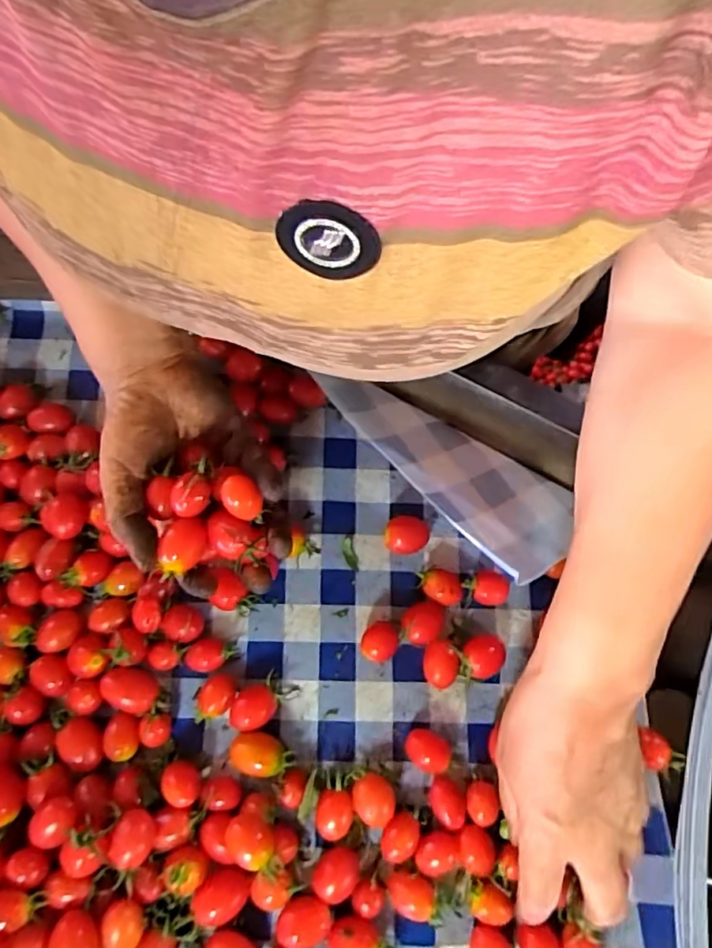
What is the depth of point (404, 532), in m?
0.406
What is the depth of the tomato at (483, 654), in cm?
39.5
